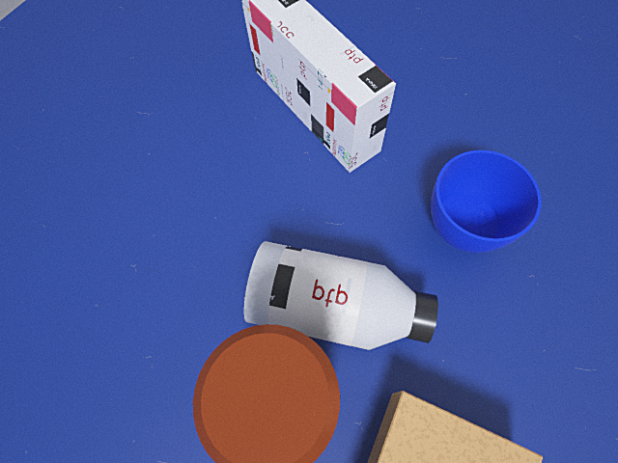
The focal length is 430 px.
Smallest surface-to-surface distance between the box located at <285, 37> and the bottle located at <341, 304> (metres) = 0.081
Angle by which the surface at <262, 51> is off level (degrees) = 90
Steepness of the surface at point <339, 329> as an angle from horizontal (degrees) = 55
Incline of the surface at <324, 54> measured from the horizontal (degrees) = 0
